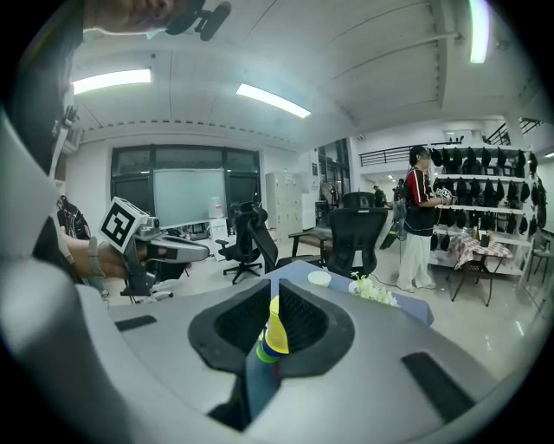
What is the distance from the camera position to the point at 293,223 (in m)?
3.40

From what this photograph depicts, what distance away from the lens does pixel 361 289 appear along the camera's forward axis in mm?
359

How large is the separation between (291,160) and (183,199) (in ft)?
10.29

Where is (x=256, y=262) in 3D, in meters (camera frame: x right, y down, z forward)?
(-0.360, 0.789, 2.234)

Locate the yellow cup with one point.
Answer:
(278, 328)

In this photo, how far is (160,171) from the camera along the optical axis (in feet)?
7.36

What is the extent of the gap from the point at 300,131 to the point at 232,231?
3.07 meters

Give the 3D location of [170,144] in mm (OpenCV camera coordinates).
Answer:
(-2526, -1734, 2334)

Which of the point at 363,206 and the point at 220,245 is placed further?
the point at 220,245

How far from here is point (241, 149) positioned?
3285 mm

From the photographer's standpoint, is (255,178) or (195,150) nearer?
(195,150)

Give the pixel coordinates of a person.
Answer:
(420, 228)

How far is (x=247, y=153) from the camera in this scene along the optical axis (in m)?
3.37

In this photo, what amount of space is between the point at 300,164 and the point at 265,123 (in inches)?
72.15

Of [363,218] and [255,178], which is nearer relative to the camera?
[363,218]

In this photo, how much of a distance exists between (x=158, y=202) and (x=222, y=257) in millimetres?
1860

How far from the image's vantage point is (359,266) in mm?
1017

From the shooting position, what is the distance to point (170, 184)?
239.4 cm

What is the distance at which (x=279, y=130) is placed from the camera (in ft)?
9.67
